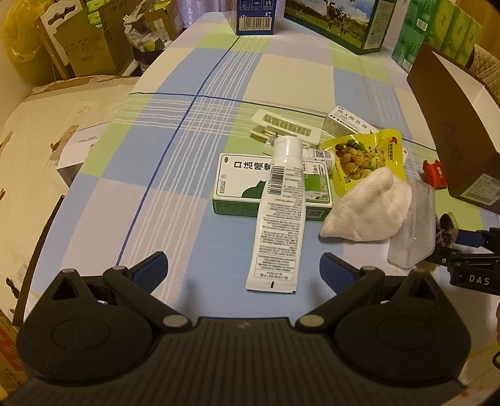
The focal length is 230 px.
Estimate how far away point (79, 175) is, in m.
0.257
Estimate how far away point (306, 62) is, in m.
0.398
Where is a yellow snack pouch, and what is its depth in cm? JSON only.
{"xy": [360, 154], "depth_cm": 26.1}
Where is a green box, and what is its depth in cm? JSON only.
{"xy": [242, 178], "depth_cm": 22.4}
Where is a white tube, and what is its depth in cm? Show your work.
Position in the image: (282, 207)
Opposite edges: (258, 210), (304, 218)
Apparent size = sqrt((304 - 258)^2 + (218 - 210)^2) = 47 px
Physical size ≈ 4.2 cm
Depth = focal length * physical size / apparent size = 230 * 4.2 / 47 = 20.6 cm
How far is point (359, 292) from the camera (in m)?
0.073
